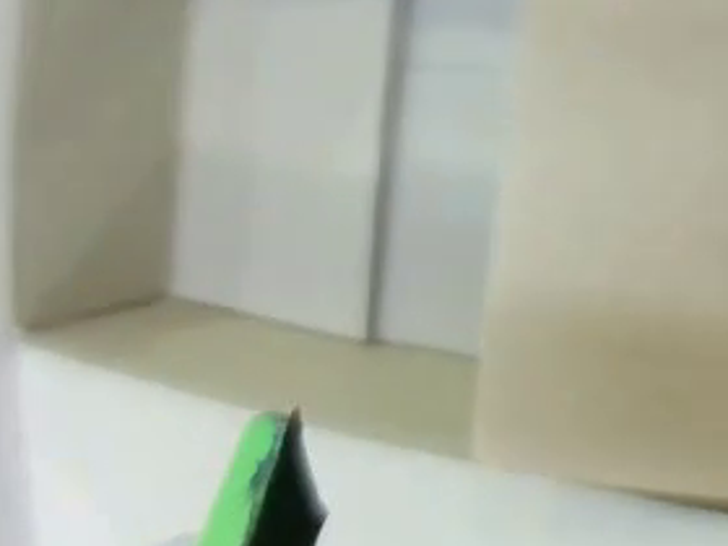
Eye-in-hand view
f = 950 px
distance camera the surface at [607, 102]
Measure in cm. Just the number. 21.4
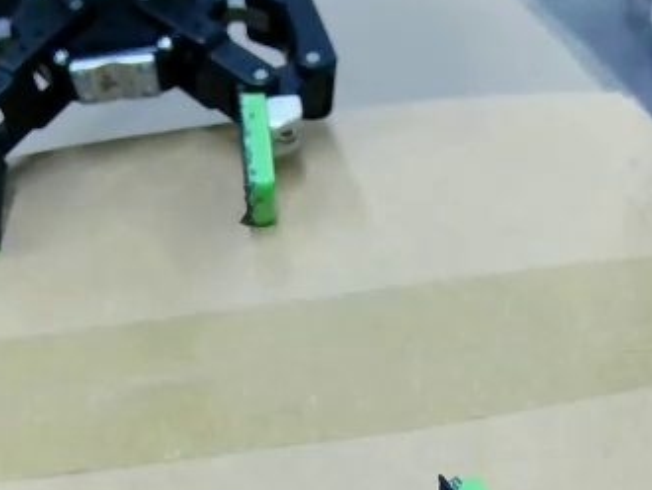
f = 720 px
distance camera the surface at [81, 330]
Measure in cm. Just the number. 20.5
